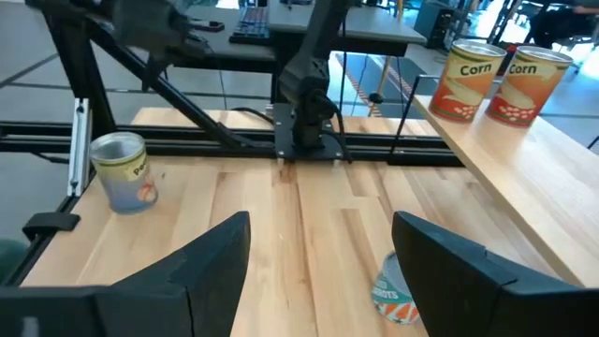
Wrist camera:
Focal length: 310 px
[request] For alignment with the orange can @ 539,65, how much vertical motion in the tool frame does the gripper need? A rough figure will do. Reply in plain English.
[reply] Estimate: 5cm up.
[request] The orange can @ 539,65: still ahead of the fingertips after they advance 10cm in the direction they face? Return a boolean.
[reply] True
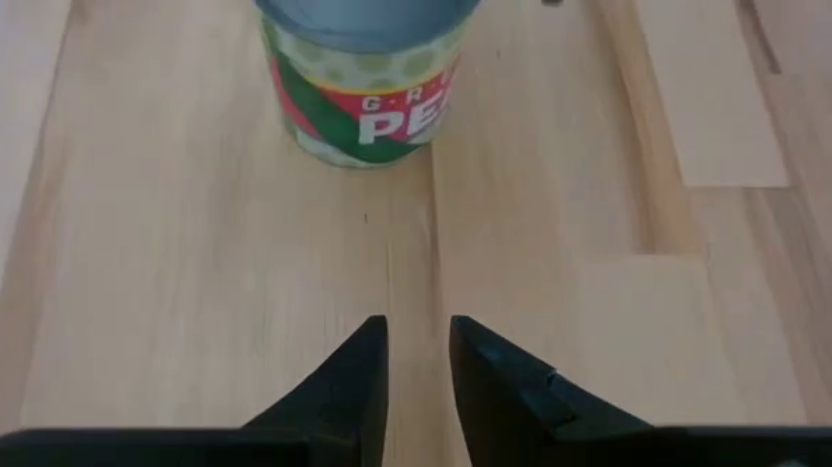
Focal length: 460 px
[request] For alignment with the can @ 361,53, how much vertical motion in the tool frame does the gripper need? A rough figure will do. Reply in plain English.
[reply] Estimate: 6cm up.
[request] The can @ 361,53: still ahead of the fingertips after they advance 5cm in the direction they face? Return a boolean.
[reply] False
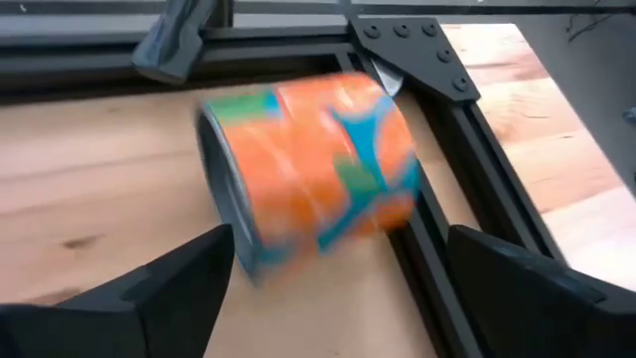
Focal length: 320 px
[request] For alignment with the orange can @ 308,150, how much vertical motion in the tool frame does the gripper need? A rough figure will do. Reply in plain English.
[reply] Estimate: 3cm up.
